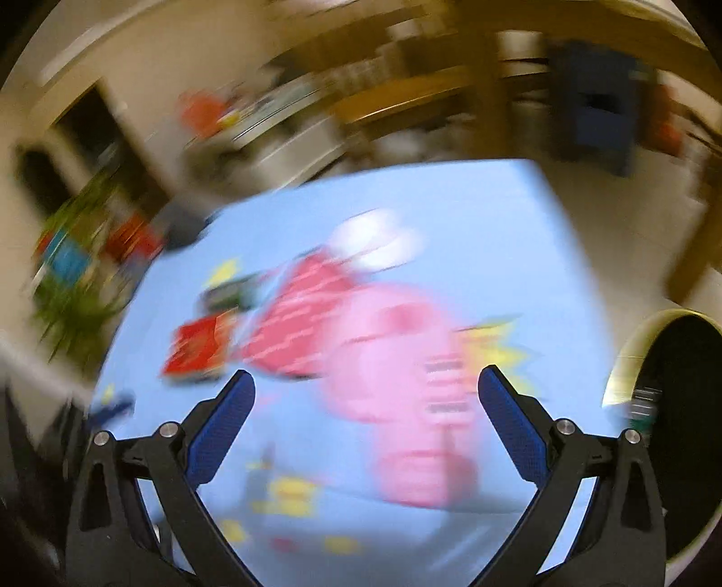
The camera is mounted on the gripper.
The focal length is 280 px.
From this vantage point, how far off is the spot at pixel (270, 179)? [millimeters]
That's 1225mm.
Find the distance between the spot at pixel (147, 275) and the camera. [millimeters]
The depth is 416mm.
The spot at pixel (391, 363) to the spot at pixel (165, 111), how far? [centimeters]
Best guess: 360cm.
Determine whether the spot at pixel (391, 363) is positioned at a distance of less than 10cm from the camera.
No.
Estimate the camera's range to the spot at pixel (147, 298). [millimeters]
Looks like 359mm.
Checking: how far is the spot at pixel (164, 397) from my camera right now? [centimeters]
Roughly 22cm.
